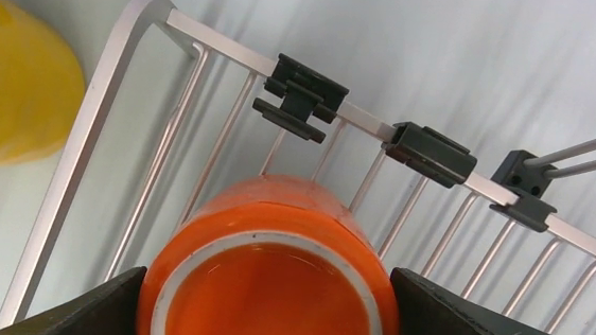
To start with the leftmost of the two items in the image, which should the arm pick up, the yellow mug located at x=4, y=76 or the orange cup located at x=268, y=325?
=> the yellow mug
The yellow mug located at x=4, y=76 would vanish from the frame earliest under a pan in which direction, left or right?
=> right
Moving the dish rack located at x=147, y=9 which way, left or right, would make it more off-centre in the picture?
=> left
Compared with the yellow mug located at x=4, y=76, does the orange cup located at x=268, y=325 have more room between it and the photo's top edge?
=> yes
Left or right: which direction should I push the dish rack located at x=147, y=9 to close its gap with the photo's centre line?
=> right
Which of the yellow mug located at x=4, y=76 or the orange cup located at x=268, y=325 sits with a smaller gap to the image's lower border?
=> the orange cup
